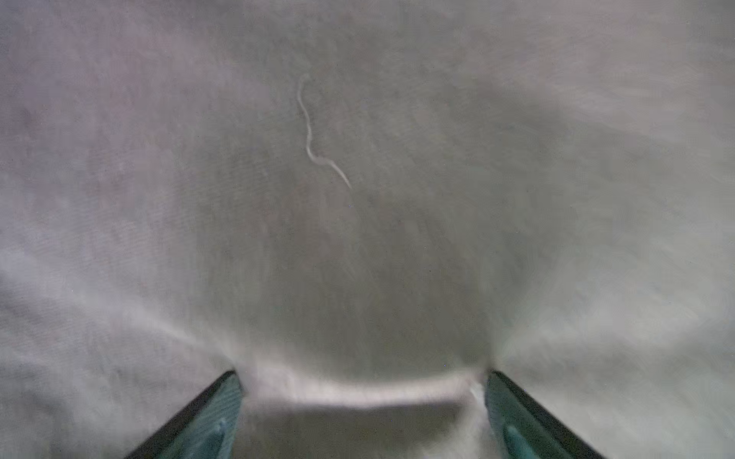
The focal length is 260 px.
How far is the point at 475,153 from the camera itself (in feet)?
0.319

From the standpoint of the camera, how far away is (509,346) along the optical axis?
0.372ft

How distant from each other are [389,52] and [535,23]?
0.165 feet

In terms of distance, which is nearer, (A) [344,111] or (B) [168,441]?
(B) [168,441]

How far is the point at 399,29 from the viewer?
9.1cm

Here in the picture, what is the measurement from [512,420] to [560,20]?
12.4 cm

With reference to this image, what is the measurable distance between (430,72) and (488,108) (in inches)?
0.97

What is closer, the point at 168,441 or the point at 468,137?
the point at 168,441

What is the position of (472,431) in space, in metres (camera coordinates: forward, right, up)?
(0.115, 0.049, -0.081)

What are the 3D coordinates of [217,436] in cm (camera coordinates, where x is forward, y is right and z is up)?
(8.0, -4.5, -5.8)

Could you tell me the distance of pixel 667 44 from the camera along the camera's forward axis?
0.087 m

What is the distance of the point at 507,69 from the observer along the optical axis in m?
0.091

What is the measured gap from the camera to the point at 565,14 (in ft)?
0.287

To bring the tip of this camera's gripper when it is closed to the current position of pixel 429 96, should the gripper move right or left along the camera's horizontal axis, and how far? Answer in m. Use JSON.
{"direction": "right", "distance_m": 0.025}

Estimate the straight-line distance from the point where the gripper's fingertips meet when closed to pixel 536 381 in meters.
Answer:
0.082

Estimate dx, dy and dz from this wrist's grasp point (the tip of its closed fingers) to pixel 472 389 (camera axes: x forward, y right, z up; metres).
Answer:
(0.021, 0.051, -0.014)

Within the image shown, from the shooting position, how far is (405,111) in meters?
0.095

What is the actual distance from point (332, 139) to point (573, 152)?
89 millimetres

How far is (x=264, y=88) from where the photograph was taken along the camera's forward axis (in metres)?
0.096

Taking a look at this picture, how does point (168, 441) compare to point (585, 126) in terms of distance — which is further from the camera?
point (585, 126)

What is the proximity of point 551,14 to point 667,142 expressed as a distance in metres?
0.059

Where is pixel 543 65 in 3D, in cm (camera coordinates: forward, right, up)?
(9.0, 6.4, 5.6)

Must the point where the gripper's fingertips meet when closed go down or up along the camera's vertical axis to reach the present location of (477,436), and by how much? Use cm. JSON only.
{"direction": "down", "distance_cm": 3.2}

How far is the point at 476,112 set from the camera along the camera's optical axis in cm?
9.4

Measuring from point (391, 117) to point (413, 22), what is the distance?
3.0 cm
